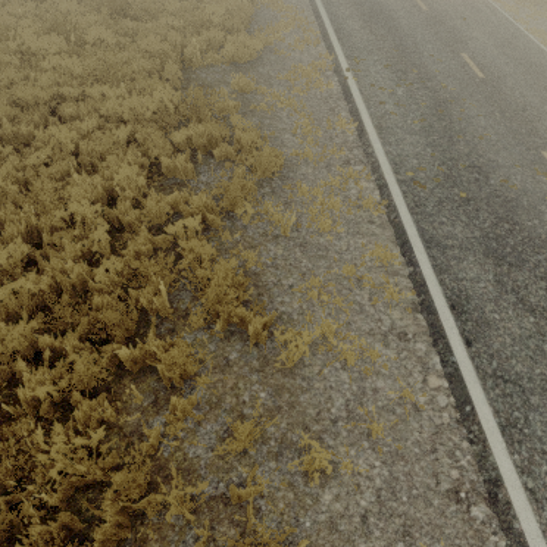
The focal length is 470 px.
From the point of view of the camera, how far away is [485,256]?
685cm

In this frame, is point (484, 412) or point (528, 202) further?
point (528, 202)

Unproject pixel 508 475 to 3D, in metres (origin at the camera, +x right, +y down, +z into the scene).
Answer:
(2.43, 2.09, 4.58)

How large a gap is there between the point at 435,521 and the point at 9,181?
7.02 meters

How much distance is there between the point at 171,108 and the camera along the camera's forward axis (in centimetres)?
866

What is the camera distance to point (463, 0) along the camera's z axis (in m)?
16.7

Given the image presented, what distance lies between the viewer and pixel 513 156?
8984 mm

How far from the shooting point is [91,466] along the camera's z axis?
14.8 feet

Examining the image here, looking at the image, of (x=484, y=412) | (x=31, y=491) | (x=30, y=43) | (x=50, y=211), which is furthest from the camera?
(x=30, y=43)

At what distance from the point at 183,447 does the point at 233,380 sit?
0.89m

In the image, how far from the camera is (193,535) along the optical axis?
166 inches

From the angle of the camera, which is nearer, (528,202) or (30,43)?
(528,202)

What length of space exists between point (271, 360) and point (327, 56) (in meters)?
9.14

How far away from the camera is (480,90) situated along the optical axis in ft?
36.3

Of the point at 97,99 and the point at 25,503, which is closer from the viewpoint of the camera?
the point at 25,503

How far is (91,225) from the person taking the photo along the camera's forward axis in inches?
282

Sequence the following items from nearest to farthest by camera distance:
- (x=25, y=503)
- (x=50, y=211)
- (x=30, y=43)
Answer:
(x=25, y=503), (x=50, y=211), (x=30, y=43)

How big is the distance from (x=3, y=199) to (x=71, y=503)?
425 cm

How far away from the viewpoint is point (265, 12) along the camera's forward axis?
45.3 ft

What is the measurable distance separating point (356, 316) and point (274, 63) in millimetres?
7740

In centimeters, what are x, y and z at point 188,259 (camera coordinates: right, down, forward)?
(-101, -17, 600)

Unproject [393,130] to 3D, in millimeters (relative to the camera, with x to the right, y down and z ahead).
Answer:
(2468, -2900, 9367)

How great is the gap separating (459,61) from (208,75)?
6.79 meters
